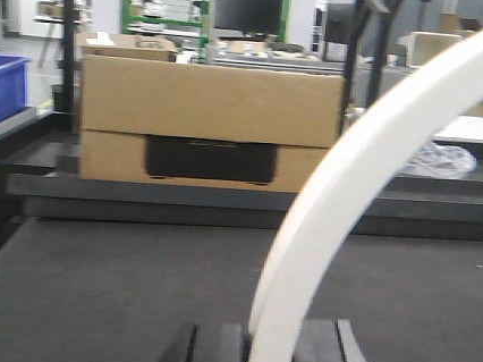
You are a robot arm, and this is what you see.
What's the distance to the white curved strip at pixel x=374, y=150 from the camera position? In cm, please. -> Looks like 9.0 centimetres.
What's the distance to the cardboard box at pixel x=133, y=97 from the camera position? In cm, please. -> Looks like 97.8 centimetres.
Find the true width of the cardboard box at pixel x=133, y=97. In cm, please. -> 12.7 centimetres wide.
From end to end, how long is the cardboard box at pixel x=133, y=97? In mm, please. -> 450 millimetres or so.
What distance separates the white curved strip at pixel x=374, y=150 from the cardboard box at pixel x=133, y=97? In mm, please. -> I'd say 934 millimetres.
